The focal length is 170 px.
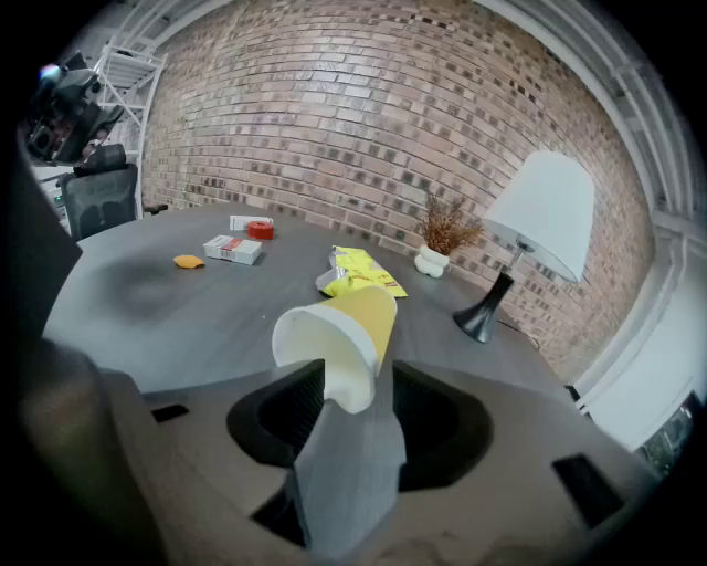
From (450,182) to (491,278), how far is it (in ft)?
1.696

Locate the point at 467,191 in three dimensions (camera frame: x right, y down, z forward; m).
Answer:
(0.485, -0.378, 0.582)

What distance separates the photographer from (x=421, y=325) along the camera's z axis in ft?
0.877

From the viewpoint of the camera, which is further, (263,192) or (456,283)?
(263,192)

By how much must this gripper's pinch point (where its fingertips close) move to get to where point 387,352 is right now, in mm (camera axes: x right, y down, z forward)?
(48, 37, 90)

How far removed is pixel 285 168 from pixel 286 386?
87.1cm

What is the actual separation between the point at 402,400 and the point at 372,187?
0.732 meters

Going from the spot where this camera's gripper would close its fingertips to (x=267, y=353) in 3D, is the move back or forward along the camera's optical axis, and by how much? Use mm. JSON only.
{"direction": "forward", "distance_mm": 38}

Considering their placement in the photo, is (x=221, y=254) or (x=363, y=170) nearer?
(x=221, y=254)

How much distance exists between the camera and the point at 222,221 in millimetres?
388

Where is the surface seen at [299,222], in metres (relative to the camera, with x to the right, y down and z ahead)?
(-0.206, -0.217, 0.593)

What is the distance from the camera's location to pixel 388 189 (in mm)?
642

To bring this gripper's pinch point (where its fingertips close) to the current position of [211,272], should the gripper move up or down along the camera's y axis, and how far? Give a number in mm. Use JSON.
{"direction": "up", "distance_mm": 65}

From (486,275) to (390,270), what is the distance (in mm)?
632

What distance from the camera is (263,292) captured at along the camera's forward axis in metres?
0.216

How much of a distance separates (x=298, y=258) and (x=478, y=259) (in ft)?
2.633

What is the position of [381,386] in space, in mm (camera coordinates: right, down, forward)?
(28, 109, 153)

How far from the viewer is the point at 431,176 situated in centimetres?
58.7

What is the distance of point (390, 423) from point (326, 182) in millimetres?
796

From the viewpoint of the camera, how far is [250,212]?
1.745 feet

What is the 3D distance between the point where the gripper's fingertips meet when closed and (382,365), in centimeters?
9.2

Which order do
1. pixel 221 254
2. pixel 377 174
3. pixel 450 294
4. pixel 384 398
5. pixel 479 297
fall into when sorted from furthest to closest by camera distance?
1. pixel 377 174
2. pixel 479 297
3. pixel 450 294
4. pixel 221 254
5. pixel 384 398

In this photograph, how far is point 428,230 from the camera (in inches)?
19.16

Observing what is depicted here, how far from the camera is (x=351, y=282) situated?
0.918ft

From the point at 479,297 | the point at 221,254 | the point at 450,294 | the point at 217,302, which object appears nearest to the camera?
the point at 217,302

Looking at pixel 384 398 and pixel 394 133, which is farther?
pixel 394 133

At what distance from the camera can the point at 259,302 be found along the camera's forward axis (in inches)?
7.75
